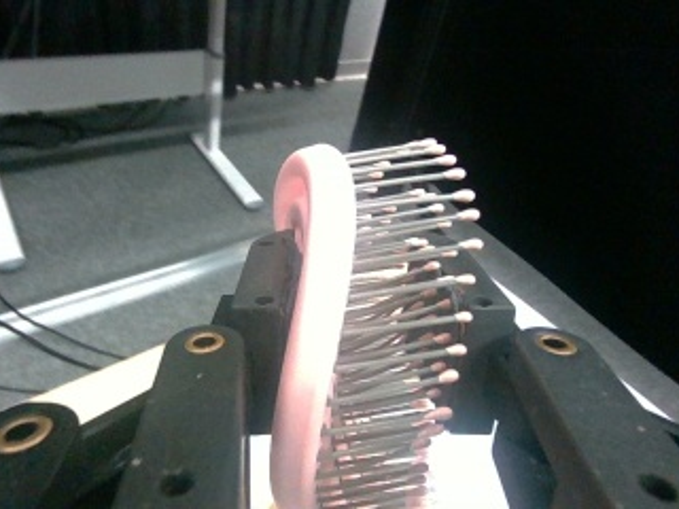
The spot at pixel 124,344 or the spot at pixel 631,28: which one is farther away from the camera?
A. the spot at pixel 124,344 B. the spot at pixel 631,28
A.
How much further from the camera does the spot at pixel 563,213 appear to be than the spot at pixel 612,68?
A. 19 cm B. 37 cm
A.
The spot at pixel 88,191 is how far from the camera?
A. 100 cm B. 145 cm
B.
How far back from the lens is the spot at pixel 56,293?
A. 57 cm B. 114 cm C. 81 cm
B.
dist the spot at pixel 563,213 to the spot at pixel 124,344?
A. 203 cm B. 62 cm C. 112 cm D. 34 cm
C.
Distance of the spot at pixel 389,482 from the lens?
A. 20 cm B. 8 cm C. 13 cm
B.
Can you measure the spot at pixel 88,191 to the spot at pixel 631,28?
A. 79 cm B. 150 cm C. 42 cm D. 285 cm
B.
